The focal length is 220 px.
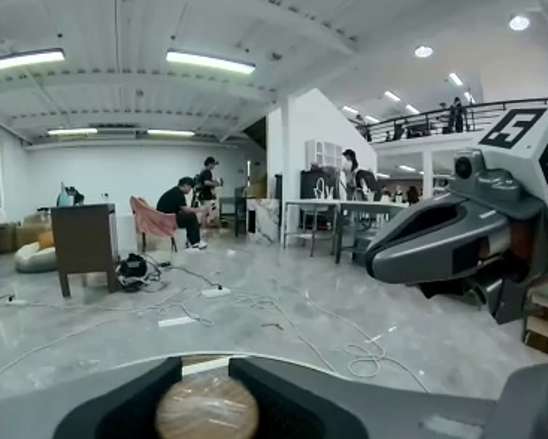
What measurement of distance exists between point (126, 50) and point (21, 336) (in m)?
3.484

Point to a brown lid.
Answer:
[206, 423]

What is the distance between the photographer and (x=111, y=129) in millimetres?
4228

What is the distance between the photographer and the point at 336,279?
232.0 centimetres

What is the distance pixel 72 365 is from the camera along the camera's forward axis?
0.617 metres

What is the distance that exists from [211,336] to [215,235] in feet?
12.606

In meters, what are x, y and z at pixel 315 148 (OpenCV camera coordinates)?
(0.993, -1.629, 5.397)

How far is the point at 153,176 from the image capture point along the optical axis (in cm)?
491.9

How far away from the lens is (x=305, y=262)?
297.5cm

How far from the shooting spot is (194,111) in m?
4.796

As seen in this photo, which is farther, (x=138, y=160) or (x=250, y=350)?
(x=138, y=160)

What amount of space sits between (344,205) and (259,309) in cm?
185.1

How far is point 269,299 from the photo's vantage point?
172.3 cm

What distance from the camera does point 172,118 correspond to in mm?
4722

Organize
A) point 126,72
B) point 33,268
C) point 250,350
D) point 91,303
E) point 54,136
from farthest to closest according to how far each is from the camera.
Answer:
point 54,136 → point 126,72 → point 33,268 → point 91,303 → point 250,350

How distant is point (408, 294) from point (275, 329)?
1.421m

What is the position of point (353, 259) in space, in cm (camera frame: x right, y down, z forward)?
(112.3, 53.0, 324.4)

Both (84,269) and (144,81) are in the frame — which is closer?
(84,269)
